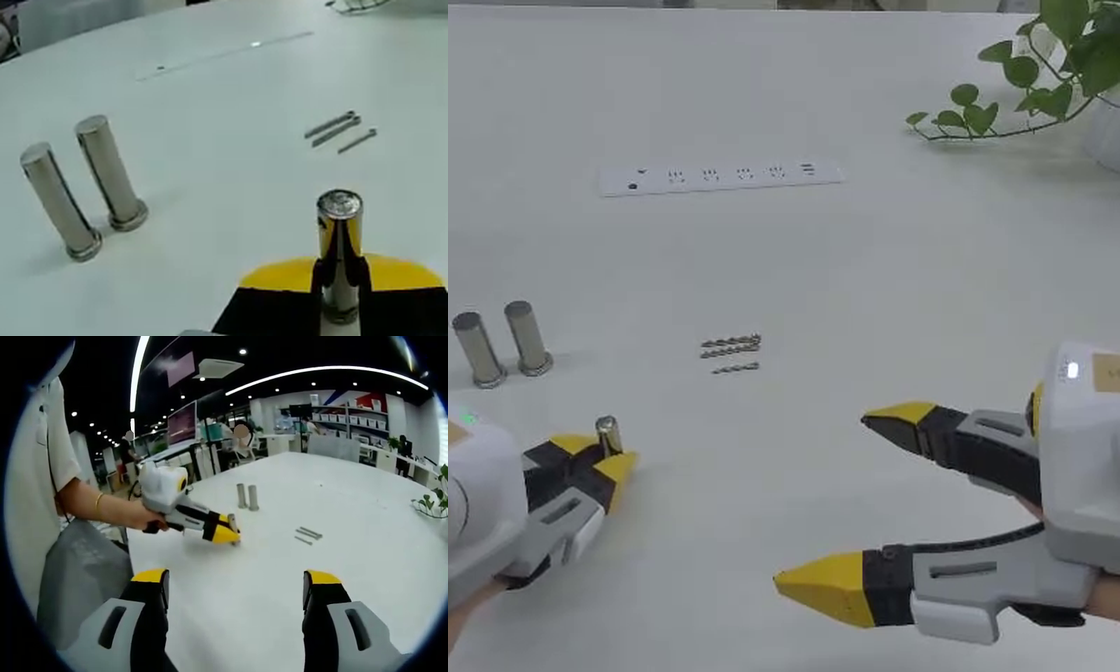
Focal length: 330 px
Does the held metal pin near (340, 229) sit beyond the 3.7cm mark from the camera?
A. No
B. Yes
B. Yes

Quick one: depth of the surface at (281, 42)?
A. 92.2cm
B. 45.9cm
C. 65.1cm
B. 45.9cm

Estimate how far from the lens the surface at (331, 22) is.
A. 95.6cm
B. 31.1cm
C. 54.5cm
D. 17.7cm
C. 54.5cm

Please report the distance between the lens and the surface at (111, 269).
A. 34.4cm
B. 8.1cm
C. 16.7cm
C. 16.7cm

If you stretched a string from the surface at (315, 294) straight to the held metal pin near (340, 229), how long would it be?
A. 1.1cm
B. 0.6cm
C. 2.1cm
C. 2.1cm

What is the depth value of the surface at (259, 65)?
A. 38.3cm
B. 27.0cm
A. 38.3cm

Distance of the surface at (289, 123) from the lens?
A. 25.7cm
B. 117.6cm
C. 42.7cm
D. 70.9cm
A. 25.7cm

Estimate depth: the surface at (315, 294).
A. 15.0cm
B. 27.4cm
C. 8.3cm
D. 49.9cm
C. 8.3cm

